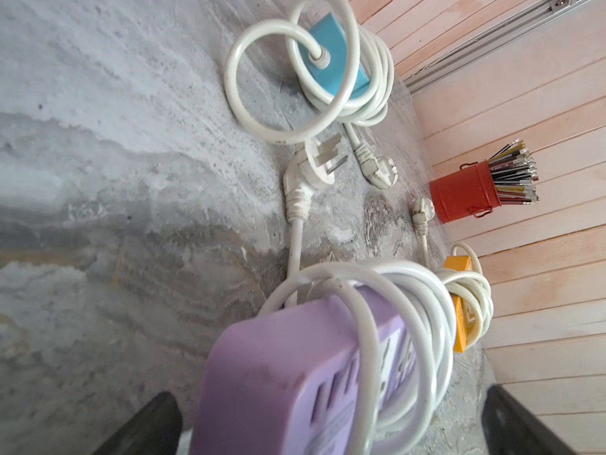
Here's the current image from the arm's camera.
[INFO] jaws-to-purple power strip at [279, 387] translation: Left: 1.3 cm, up: 1.5 cm, back: 0.7 cm
